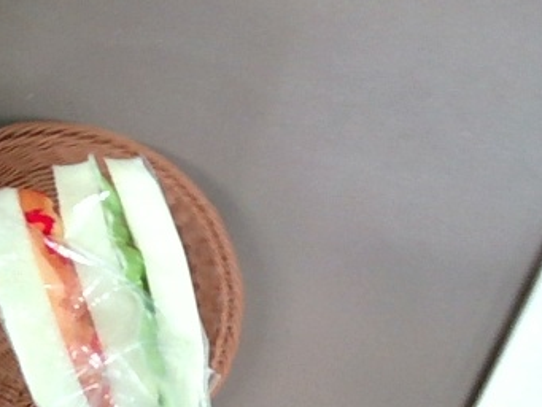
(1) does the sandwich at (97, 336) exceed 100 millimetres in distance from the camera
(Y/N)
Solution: Y
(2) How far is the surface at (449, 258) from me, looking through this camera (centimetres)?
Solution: around 57.0 centimetres
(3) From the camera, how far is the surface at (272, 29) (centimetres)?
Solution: around 52.1 centimetres
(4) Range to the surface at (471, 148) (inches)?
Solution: around 21.8 inches
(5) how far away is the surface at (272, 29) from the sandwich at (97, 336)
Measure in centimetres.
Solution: around 42.2 centimetres
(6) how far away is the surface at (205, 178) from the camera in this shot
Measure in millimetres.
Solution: around 535 millimetres
